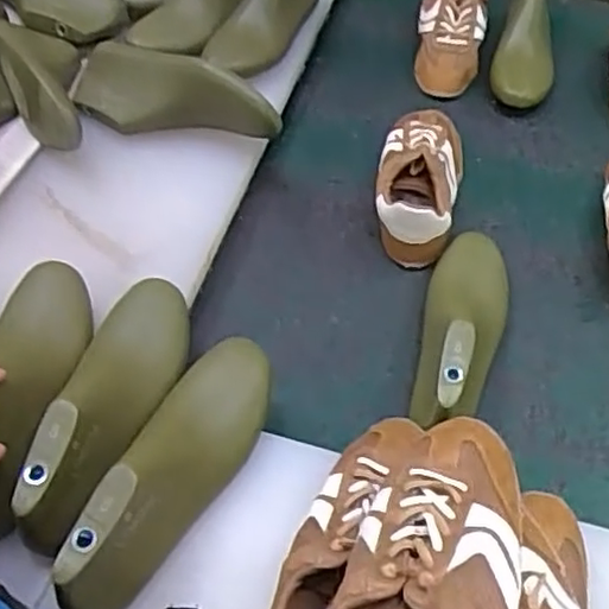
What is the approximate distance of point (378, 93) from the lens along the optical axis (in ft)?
3.272

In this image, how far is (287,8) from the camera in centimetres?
90.5

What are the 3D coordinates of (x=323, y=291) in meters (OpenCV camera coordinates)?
(0.020, -0.014, 0.801)

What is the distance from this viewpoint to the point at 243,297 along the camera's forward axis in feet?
2.572

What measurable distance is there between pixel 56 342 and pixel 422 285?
387mm

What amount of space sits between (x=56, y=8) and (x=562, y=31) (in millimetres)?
692

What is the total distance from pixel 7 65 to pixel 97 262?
0.937ft

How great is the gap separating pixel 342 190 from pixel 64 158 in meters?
0.312

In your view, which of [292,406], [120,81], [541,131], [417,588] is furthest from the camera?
[541,131]

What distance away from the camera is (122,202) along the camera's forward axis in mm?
786

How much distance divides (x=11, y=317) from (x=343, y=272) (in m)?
0.345

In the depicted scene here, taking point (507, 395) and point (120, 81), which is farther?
point (120, 81)

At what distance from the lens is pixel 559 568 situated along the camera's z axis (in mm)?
538

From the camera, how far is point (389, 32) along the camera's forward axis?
1044 millimetres

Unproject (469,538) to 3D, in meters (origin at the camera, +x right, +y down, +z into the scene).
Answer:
(0.107, 0.151, 0.485)

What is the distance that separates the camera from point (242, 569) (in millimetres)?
585

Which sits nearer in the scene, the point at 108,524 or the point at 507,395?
the point at 108,524

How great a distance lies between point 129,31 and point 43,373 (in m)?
0.497

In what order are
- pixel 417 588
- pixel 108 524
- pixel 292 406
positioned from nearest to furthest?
pixel 417 588, pixel 108 524, pixel 292 406

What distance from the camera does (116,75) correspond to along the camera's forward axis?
2.755 ft

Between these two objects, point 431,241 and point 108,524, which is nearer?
point 108,524

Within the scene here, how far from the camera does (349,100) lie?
984 millimetres

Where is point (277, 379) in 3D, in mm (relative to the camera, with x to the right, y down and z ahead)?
(-27, 74, 742)
